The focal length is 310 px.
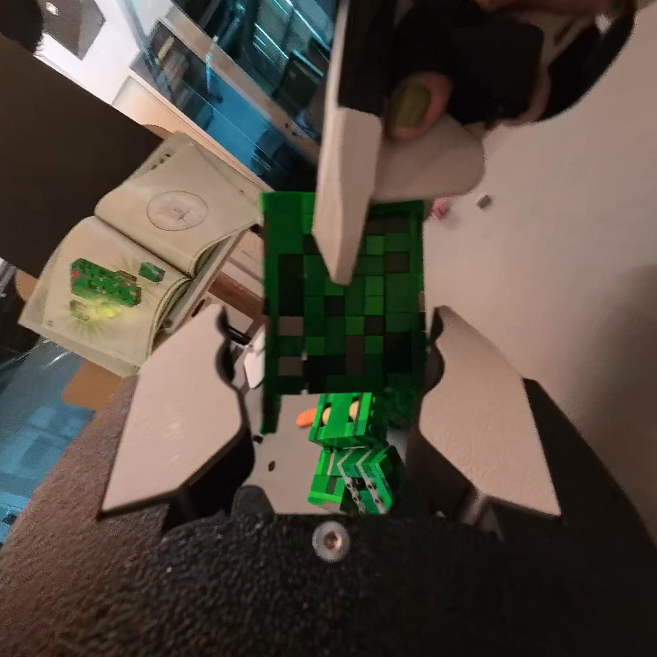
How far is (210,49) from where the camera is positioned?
10.652ft

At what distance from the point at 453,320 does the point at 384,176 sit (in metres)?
0.056

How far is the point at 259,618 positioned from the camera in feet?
0.139

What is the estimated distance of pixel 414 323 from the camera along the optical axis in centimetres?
12.3

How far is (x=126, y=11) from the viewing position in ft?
8.018

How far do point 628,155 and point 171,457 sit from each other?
300 millimetres

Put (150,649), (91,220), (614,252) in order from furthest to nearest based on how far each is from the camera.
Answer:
(91,220), (614,252), (150,649)

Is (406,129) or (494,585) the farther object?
(406,129)

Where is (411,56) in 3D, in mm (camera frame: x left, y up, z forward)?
(-26, 84, 95)

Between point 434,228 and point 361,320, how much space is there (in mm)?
265

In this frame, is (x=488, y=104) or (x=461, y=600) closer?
(x=461, y=600)

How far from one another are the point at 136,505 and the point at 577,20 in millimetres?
199

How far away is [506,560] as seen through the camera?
4.8 centimetres

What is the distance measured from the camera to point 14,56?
1.520 feet

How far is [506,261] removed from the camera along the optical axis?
0.769 ft

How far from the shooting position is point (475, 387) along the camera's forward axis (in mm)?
84

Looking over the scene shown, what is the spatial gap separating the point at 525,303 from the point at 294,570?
0.212 meters

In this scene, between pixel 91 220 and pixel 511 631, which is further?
pixel 91 220

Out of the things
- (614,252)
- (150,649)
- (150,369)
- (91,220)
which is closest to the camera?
(150,649)

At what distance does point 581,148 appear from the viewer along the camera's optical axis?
234 millimetres

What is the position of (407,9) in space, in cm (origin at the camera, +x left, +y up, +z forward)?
(-2.5, 10.0, 9.6)

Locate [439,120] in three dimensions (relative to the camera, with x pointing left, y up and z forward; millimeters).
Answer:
(-39, 73, 108)

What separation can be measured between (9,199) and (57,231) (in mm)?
77
